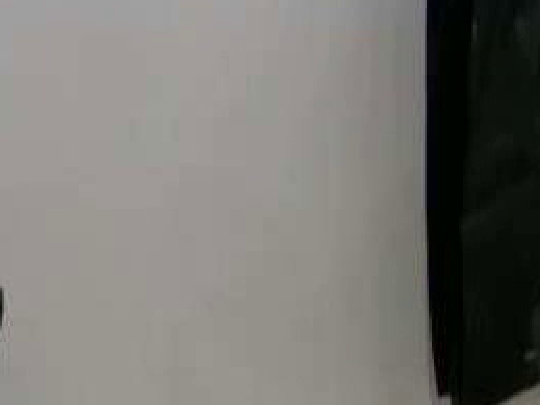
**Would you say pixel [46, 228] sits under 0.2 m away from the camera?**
no

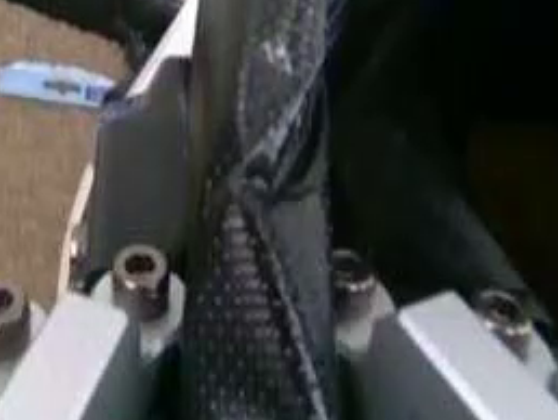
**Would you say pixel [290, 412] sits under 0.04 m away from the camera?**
no

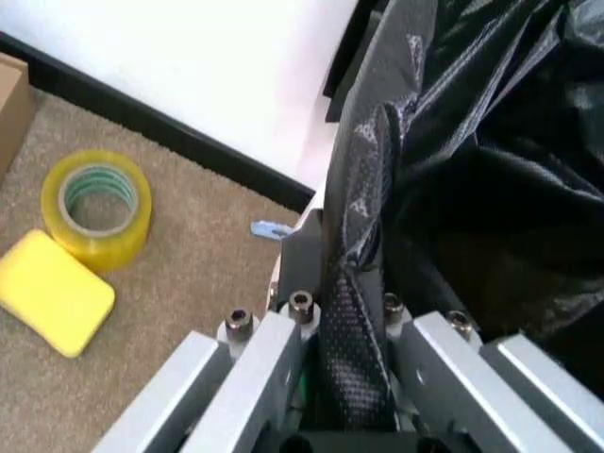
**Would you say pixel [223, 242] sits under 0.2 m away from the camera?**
no

